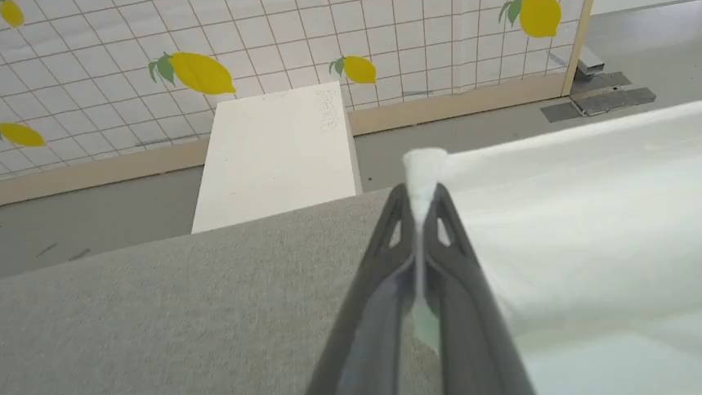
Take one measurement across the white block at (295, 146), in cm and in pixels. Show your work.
True size ≈ 23.3 cm
Opposite edges: (204, 168), (352, 134)
Size in pixels = √((352 − 204)² + (168 − 134)²) = 152 px
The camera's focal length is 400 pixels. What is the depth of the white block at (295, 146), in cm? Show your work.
Distance = focal length × true size / size in pixels = 400 × 23.3 / 152 = 61.3 cm
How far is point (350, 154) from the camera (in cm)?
61.5
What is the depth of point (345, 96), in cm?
76.7
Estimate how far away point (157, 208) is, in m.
0.77
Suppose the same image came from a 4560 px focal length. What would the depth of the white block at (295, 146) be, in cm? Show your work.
Distance = focal length × true size / size in pixels = 4560 × 23.3 / 152 = 699.0 cm
